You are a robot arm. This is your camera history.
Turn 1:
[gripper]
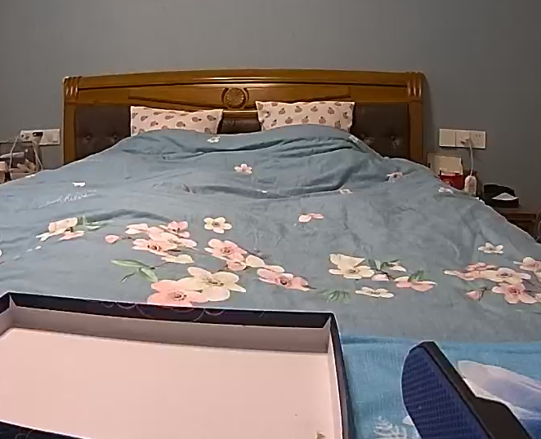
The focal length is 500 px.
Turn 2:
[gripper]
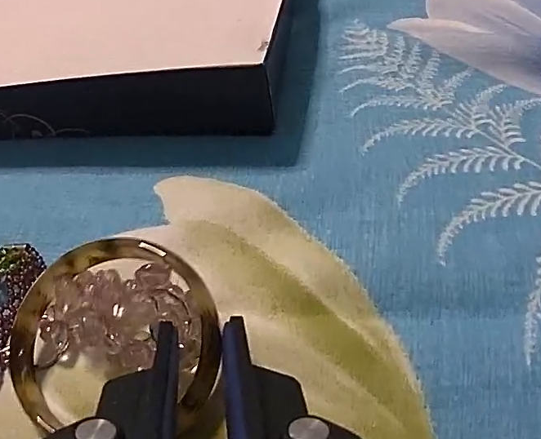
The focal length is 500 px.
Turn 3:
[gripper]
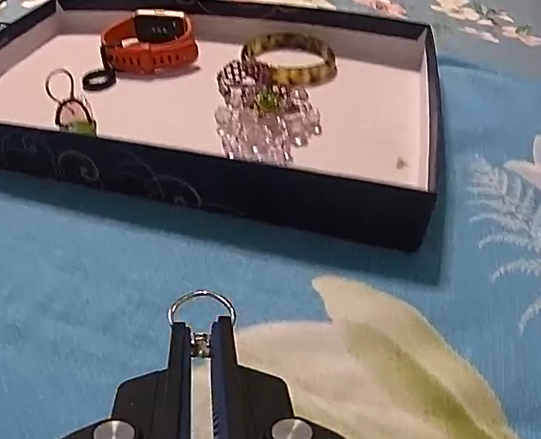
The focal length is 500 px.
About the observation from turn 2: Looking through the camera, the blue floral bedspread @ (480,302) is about 0.4 feet away.
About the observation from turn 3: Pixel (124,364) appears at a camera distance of 0.5 feet.
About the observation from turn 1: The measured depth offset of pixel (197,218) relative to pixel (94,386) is 2.4 feet.
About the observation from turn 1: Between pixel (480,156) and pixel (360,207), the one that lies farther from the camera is pixel (480,156).
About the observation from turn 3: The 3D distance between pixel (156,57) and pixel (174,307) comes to 0.6 feet.
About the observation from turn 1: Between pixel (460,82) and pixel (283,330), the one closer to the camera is pixel (283,330).
